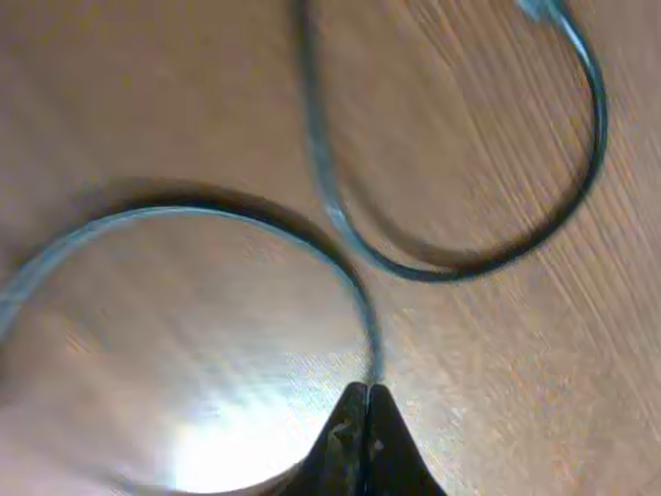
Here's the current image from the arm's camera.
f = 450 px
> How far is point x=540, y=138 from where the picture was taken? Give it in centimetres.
19.0 cm
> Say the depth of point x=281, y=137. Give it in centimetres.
17.3 cm
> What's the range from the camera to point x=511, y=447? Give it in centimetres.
24.4 cm
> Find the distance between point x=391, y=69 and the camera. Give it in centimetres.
17.1 cm
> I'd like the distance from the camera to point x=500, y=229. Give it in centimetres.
20.0 cm
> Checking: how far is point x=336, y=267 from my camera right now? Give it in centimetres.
19.3 cm
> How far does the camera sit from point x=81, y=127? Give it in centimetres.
16.2 cm
